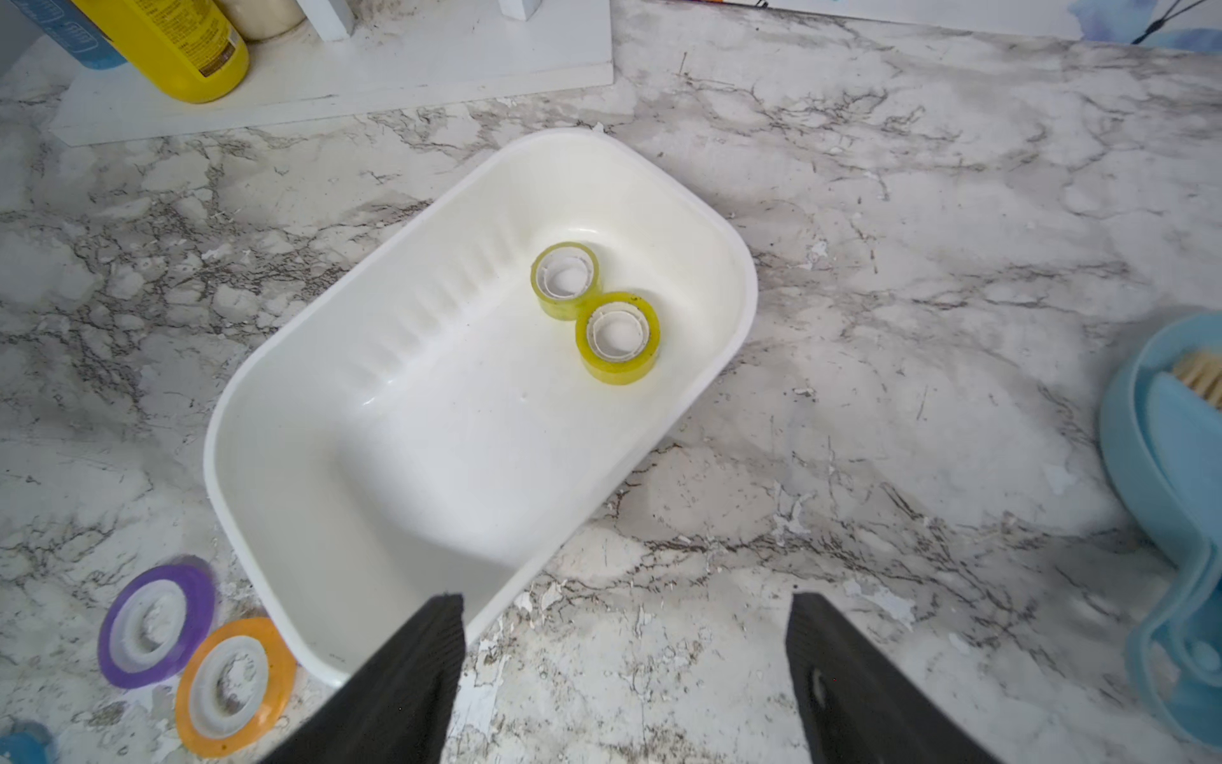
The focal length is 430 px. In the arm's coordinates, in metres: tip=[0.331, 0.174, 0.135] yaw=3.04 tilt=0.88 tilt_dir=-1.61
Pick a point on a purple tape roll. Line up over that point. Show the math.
Purple tape roll: pixel (172, 593)
Going straight down, the gripper lands at: (634, 599)
Error right in the picture ≈ -0.251 m
Error up in the picture ≈ 0.001 m
Picture right, in the arm's axes = (cos(yaw), sin(yaw)) = (cos(3.04), sin(3.04)) = (-0.995, 0.101)
Picture up, in the arm's axes = (-sin(yaw), cos(yaw)) = (-0.101, -0.995)
Move = error right × picture right + error up × picture up = -0.251 × (-0.995, 0.101) + 0.001 × (-0.101, -0.995) = (0.250, -0.026) m
Target = tip + move = (0.331, 0.174) + (0.250, -0.026) = (0.581, 0.148) m
Distance to move = √(0.250² + (-0.026)²) = 0.251 m
Lined up already (within 0.02 m)? 0.251 ≥ 0.02, so no
